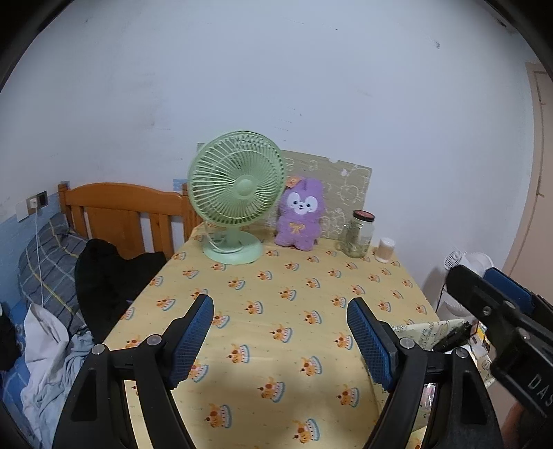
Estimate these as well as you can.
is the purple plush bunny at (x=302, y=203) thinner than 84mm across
No
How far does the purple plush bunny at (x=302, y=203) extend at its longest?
220mm
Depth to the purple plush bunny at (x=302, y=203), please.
623mm
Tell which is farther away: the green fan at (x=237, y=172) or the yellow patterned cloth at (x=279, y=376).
The green fan
